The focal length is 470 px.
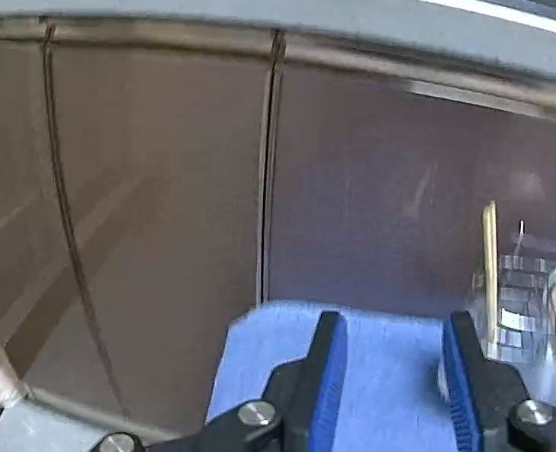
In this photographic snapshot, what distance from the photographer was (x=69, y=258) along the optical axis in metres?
0.582

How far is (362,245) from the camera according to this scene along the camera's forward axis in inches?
18.61

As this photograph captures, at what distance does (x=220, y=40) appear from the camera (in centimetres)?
39.0

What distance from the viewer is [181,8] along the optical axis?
0.375 m

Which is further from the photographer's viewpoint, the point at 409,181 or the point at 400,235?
the point at 400,235

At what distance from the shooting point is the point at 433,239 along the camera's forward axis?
451 millimetres

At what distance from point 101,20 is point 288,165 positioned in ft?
0.775

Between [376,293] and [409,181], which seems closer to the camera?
[409,181]

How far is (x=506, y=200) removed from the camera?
0.409 meters

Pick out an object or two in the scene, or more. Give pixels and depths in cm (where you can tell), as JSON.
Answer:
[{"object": "blue mat", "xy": [387, 373], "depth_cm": 44.1}, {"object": "cabinet doors", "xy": [158, 206], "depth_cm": 50.2}, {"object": "wire holder", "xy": [543, 320]}]

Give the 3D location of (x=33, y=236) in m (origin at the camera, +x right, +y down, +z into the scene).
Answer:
(-0.339, 0.018, 0.578)

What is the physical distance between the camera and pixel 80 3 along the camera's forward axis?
0.391 meters

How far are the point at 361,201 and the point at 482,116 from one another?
0.141m

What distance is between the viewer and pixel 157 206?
0.502 m

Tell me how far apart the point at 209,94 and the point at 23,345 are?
2.011 feet

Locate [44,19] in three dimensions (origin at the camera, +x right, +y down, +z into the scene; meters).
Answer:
(-0.258, -0.203, 0.414)

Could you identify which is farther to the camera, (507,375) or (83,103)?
(83,103)

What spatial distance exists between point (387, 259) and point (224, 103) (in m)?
0.227
